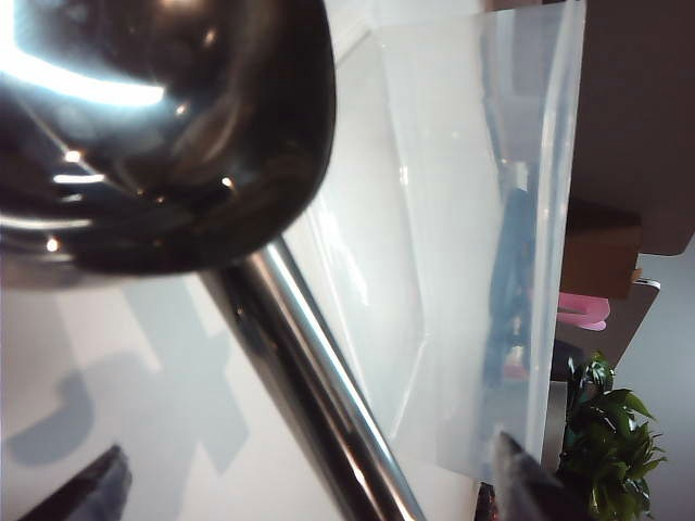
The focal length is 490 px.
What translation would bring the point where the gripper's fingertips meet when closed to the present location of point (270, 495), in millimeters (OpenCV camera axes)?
(-21, 25, 14)

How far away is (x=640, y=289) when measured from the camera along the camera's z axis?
1257 mm

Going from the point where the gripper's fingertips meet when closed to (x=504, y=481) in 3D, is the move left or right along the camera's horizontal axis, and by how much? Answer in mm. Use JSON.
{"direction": "right", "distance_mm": 52}

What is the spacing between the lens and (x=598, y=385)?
0.787 meters

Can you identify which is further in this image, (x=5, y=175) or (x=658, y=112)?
(x=658, y=112)

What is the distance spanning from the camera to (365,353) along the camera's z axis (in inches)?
13.14

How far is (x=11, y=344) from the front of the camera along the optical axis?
11.1cm

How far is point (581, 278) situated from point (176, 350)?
998 mm

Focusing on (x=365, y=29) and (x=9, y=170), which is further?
(x=365, y=29)

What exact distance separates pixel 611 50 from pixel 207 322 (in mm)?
673

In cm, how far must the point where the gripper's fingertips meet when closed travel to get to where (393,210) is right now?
19.2

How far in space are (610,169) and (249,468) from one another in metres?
0.849

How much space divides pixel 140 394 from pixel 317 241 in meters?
0.122

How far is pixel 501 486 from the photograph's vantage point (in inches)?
4.41

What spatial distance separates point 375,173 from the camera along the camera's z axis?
31.6 cm

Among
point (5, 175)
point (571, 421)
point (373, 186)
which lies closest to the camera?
point (5, 175)

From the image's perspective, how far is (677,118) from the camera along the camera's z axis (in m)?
0.709

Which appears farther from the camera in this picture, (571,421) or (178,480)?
(571,421)

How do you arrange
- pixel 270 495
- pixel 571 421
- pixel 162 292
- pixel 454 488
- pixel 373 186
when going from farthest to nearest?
1. pixel 571 421
2. pixel 454 488
3. pixel 373 186
4. pixel 270 495
5. pixel 162 292

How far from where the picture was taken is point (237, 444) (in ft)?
0.664

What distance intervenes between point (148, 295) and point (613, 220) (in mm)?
990

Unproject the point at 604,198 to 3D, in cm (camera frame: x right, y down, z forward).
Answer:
(47.5, -12.3, 94.1)

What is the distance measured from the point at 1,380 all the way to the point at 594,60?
746mm

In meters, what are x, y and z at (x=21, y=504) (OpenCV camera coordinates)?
(-0.080, 0.058, 0.116)

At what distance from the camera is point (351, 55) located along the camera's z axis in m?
0.263

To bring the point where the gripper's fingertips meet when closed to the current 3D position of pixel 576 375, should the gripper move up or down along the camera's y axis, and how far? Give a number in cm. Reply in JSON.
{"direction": "down", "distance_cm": 9.7}

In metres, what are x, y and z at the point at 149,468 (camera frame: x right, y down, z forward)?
(-0.065, 0.065, 0.156)
